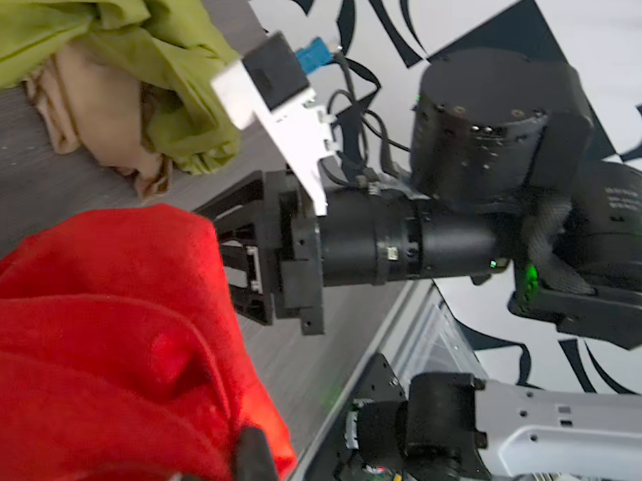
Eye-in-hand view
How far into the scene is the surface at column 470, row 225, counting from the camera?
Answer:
Roughly 26.6 centimeters from the viewpoint.
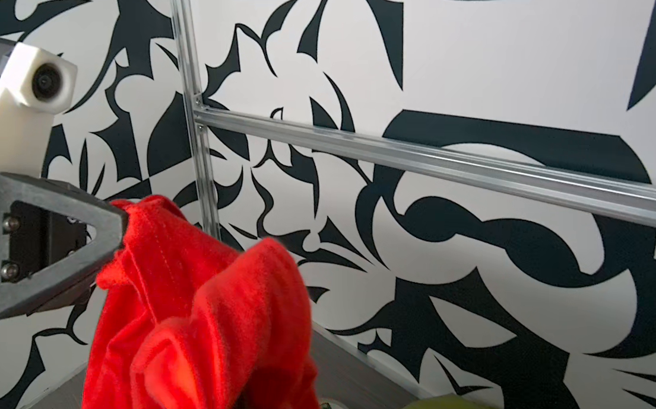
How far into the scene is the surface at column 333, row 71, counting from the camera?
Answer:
Roughly 66.2 centimeters from the viewpoint.
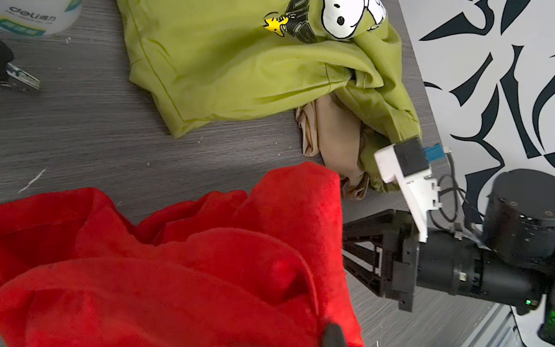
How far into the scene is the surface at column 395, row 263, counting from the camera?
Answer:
Roughly 26.1 centimeters from the viewpoint.
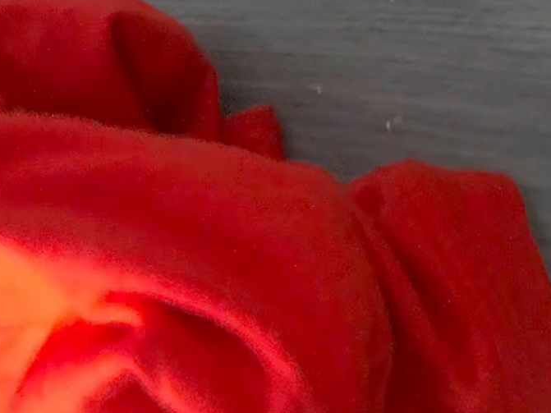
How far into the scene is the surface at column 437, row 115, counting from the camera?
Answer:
Roughly 13.3 centimeters from the viewpoint.
